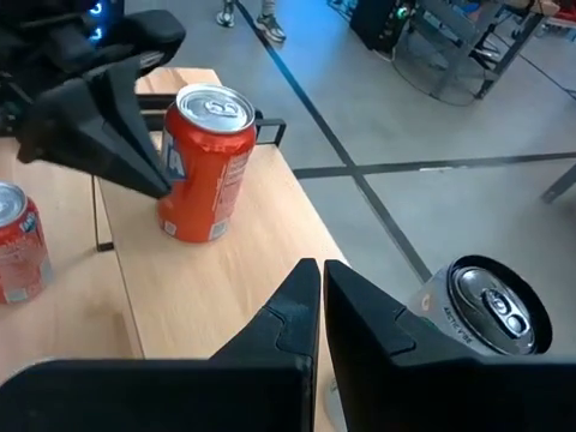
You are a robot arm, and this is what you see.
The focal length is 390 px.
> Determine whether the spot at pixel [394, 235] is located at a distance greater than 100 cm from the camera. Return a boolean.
true
